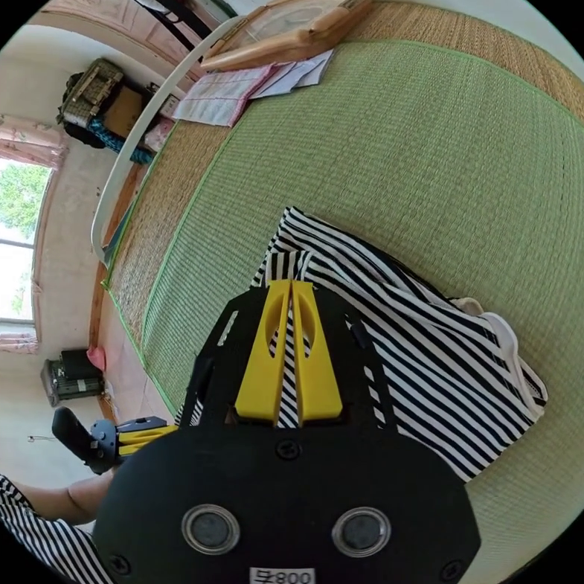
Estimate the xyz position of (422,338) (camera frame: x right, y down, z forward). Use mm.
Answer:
(129, 46, 181)

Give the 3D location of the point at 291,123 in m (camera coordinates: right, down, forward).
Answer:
(-0.001, -0.275, 0.277)

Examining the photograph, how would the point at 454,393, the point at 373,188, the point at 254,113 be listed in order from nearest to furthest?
the point at 454,393 < the point at 373,188 < the point at 254,113

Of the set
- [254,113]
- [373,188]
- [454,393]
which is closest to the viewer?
[454,393]

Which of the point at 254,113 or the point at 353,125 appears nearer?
the point at 353,125

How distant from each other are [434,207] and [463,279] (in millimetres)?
83

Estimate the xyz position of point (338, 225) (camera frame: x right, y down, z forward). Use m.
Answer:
(0.056, -0.078, 0.237)

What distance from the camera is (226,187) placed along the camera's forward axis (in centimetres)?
33.0

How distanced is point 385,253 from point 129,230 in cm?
70.5

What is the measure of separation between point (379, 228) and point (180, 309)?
0.354 metres

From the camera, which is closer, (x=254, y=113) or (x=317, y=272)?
(x=317, y=272)

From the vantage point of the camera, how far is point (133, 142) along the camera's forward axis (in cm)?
44.3

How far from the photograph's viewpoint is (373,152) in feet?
0.712

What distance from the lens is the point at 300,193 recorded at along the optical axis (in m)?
0.263

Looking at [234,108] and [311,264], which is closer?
[311,264]

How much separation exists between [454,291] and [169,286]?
1.514 ft

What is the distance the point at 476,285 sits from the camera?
0.536 ft

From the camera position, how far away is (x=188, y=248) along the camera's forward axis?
0.362m

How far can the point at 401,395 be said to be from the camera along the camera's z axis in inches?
7.32

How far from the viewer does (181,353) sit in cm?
35.0

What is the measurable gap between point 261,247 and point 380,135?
0.225m

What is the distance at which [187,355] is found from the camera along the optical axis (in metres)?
0.338

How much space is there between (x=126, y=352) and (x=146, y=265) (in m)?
2.459
